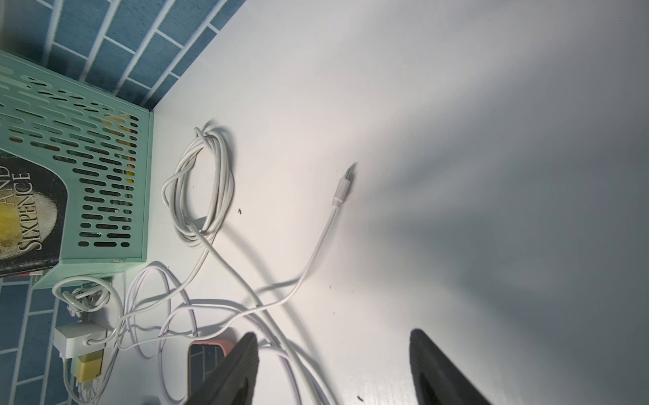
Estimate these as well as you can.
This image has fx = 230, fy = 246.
| fingertip distance (the phone) (inches) | 7.1 |
